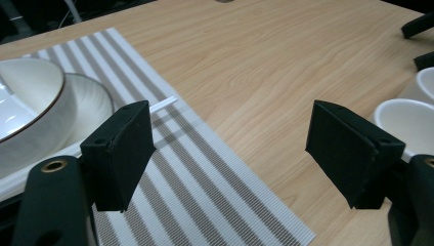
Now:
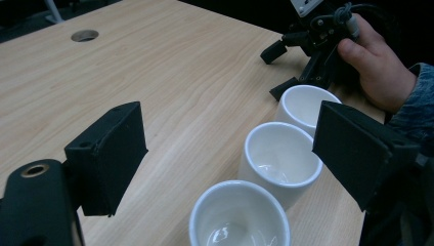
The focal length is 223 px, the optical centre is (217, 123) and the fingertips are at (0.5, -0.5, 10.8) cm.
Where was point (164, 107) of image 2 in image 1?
[301, 59]
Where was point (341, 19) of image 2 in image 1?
out of view
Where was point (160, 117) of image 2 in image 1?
[298, 66]
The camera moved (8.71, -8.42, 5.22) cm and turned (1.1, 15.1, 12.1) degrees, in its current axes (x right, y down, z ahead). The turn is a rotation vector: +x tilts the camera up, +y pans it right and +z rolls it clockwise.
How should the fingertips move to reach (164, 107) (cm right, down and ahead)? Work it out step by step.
Same point in image 1: (301, 59)
Lens distortion: small
With the camera's turn undone = (301, 59) rotated by (-1.1, -15.1, -12.1) degrees = (225, 58)
Disparity in x = 225 − 164 = 61 px
Pixels from centre = 225 − 217 = 8 px
Depth = (focal length × move right − pixels from centre × move ahead) / disparity = (223 × 8.71 − 8 × 5.22) / 61 = (1942.33 − 41.76) / 61 = 1900.57 / 61 = 31.2 cm
Right of the camera = (x − centre x) × depth / focal length = (164 − 217) × 31.2 / 223 = -7.4 cm
Down from the camera = (y − centre y) × depth / focal length = (107 − 123) × 31.2 / 223 = -2.2 cm
From the fingertips = (right, down, depth) − fingertips = (-7.4, -2.2, 31.2) − (0.5, -0.5, 10.8) = (-7.9, -1.7, 20.4) cm
Would the fingertips close on that exact spot? no
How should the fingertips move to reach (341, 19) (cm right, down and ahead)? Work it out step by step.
Same point in image 1: out of view, so can't triangulate
Depth ≈ 25.8 cm
Right of the camera ≈ 14.5 cm
Down from the camera ≈ -12.1 cm
From the fingertips = (right, down, depth) − fingertips = (14.5, -12.1, 25.8) − (0.5, -0.5, 10.8) = (14.0, -11.6, 15.0) cm
Would the fingertips close on that exact spot? no
